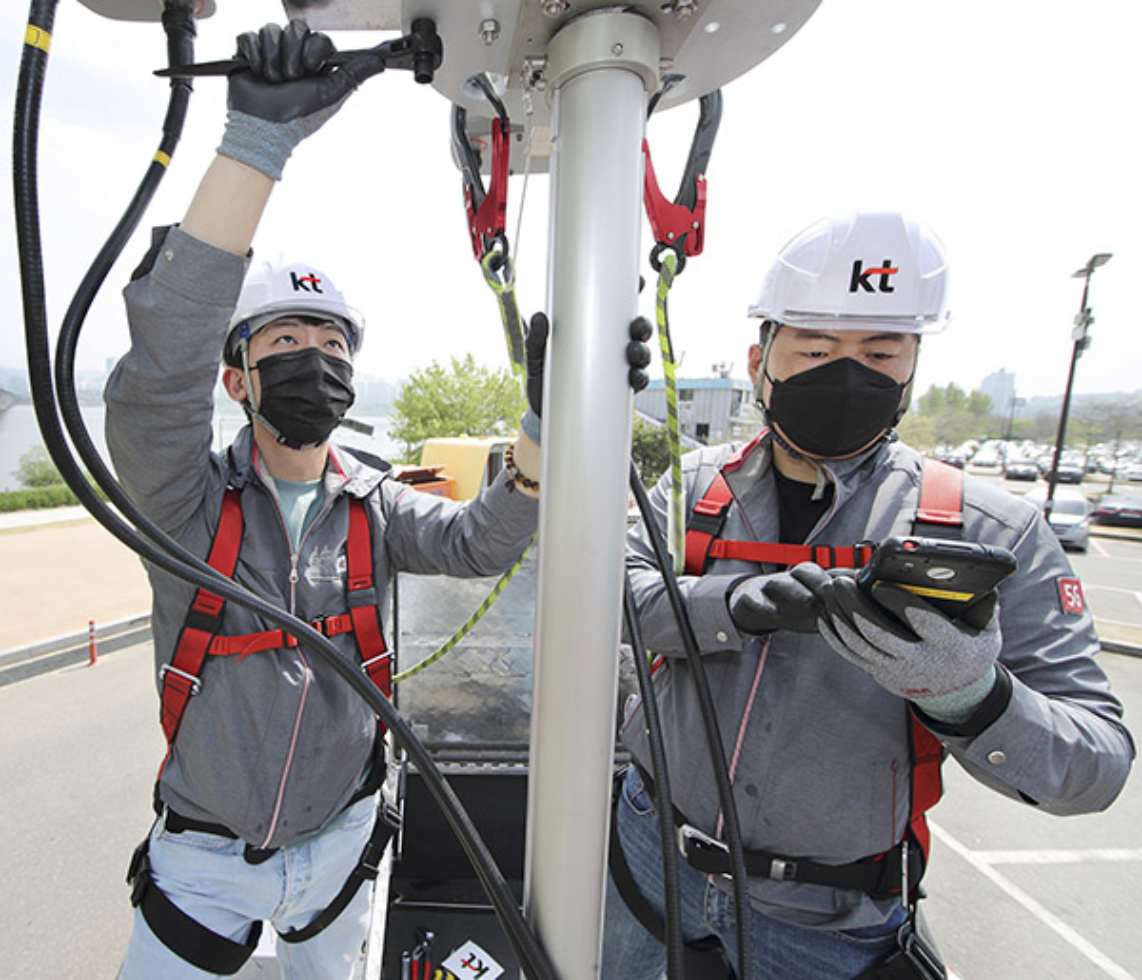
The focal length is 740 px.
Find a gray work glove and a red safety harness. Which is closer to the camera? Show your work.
Gray work glove: at (906, 642), depth ≈ 76.8 cm
Red safety harness: at (842, 558), depth ≈ 100.7 cm
Compare the depths: 76.8 < 100.7
Answer: gray work glove
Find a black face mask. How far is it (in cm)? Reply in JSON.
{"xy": [836, 408], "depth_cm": 100.0}
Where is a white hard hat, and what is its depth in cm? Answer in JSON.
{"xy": [859, 276], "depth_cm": 98.7}
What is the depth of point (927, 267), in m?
0.997
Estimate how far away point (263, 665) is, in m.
1.160
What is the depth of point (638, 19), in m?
0.646
